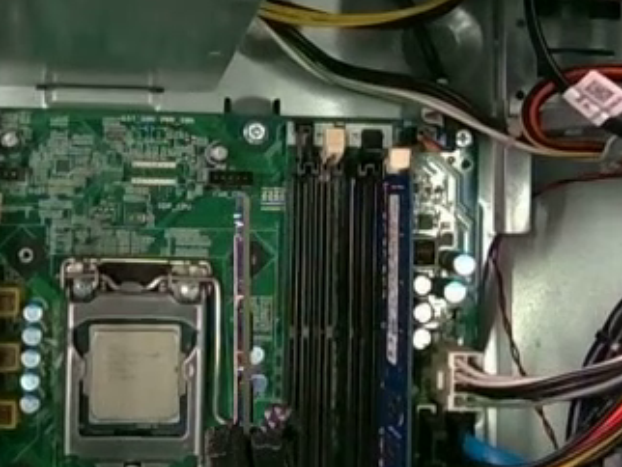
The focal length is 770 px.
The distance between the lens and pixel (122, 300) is 25.1 cm.
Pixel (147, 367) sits 25.3 cm from the camera.
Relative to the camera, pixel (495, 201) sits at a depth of 28.8 cm.
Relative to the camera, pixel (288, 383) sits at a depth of 26.5 cm.
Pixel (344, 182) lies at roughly 26.1 cm from the camera.
